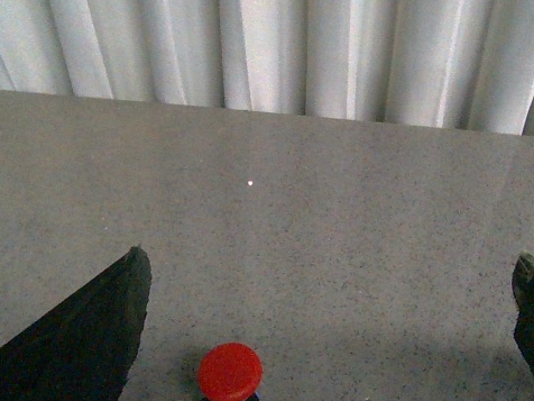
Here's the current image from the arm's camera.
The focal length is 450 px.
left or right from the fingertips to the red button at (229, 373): Left
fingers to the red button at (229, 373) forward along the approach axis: 92mm
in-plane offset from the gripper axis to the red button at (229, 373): Left 43mm, down 167mm
